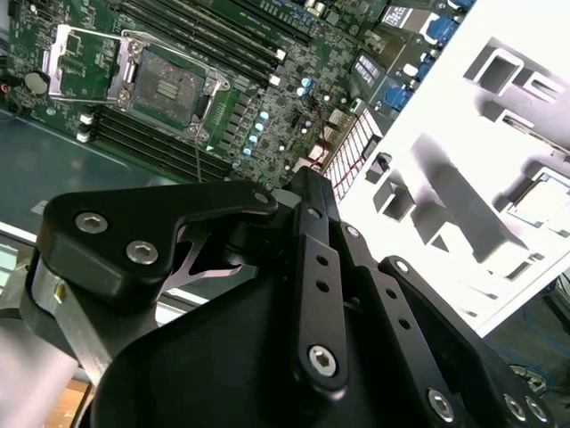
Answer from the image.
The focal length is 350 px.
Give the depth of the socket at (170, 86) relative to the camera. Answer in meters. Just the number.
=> 0.328
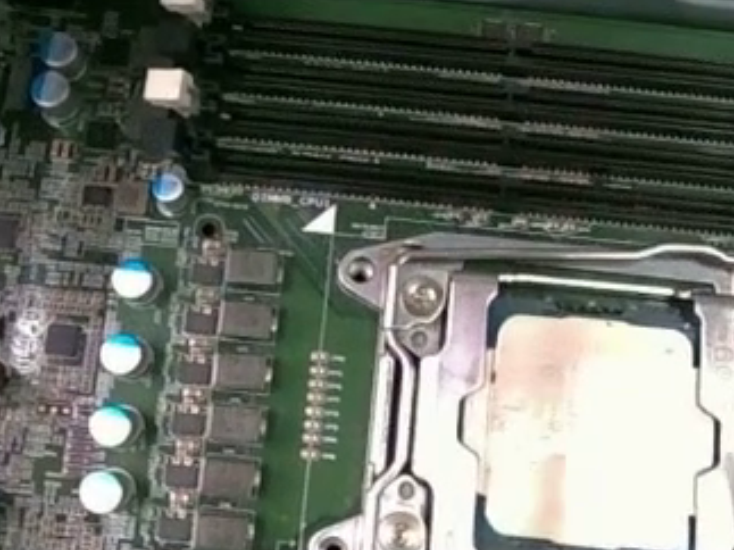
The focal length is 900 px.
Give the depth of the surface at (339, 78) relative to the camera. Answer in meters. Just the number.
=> 0.193
